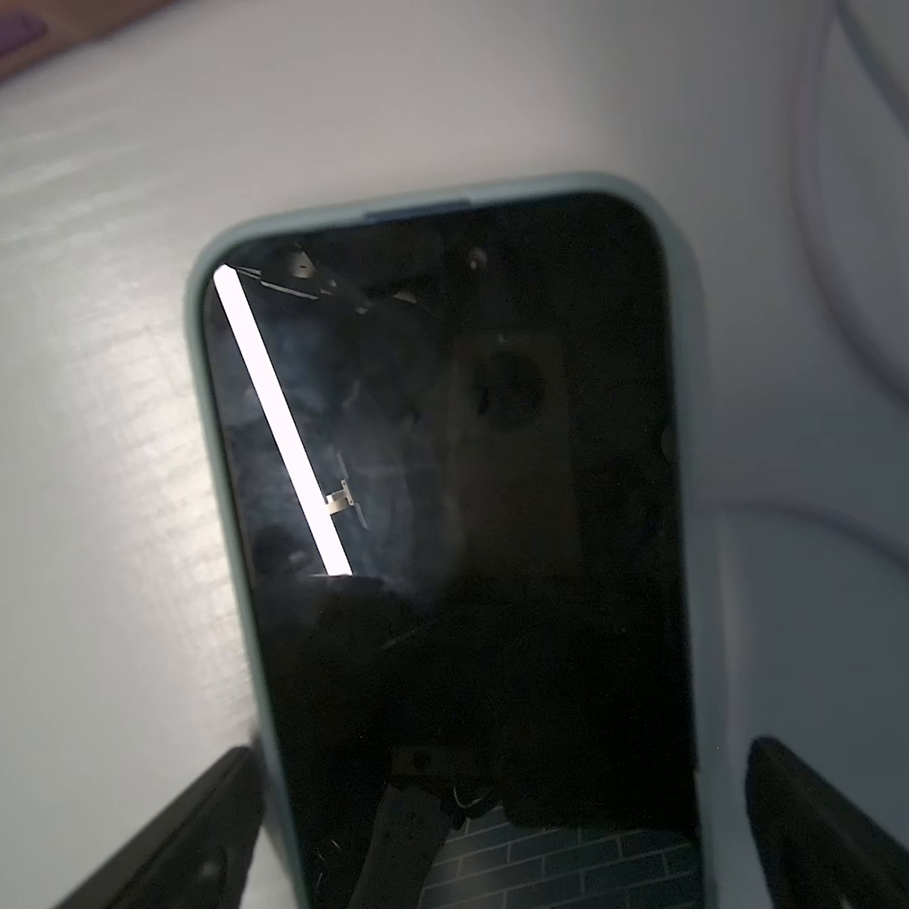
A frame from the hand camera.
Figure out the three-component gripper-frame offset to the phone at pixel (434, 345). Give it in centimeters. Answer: 0.9 centimeters left, 6.8 centimeters up, 1.7 centimeters forward
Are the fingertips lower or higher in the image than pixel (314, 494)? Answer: lower
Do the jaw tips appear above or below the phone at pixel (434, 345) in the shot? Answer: below
